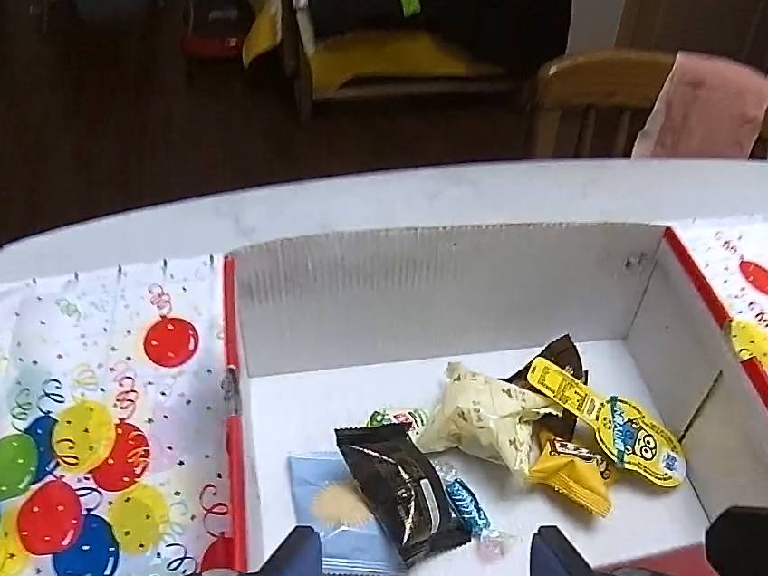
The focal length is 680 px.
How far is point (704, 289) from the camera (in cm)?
38.1
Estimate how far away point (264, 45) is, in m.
1.813
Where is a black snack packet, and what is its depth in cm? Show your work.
Position in the image: (396, 477)
Opposite edges: (366, 426), (438, 551)
Apparent size = √((438 − 366)² + (551 − 426)²) = 144 px
Real size ≈ 7.9 cm
Distance from the camera = focal length × real size ÷ apparent size = 680 × 7.9 ÷ 144 = 37.3 cm
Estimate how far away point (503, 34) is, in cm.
183.8
